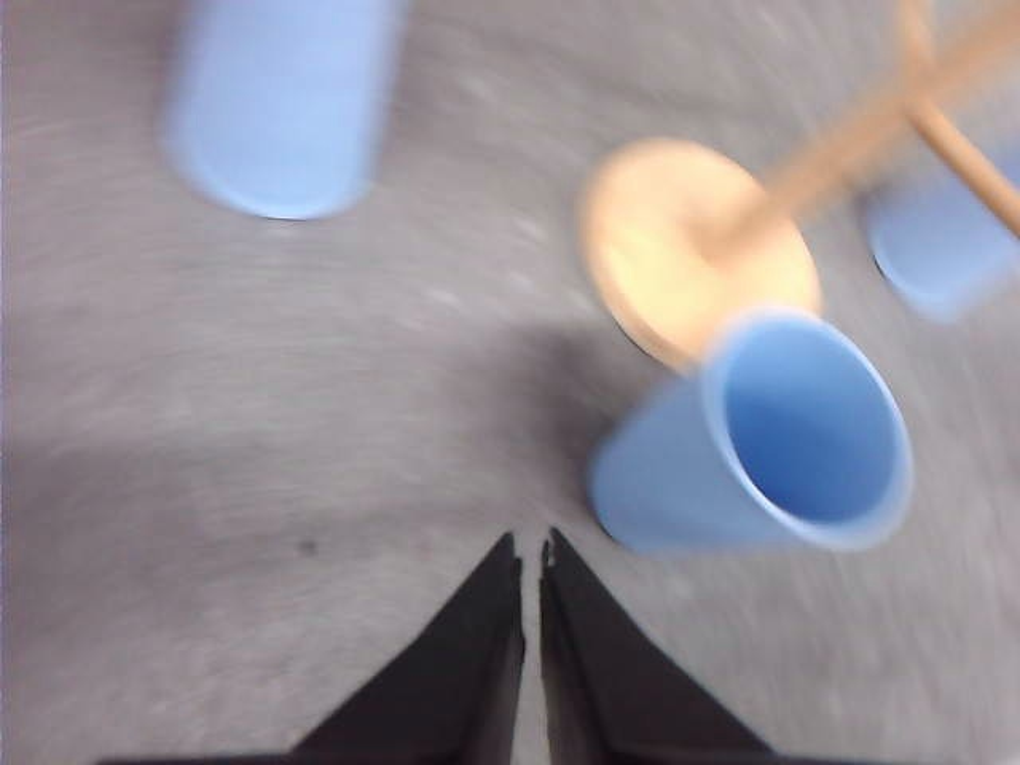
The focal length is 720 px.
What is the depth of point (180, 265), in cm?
29.1
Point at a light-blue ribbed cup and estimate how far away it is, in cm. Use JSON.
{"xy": [776, 447], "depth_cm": 30.8}
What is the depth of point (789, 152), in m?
0.490
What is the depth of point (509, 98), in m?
0.402
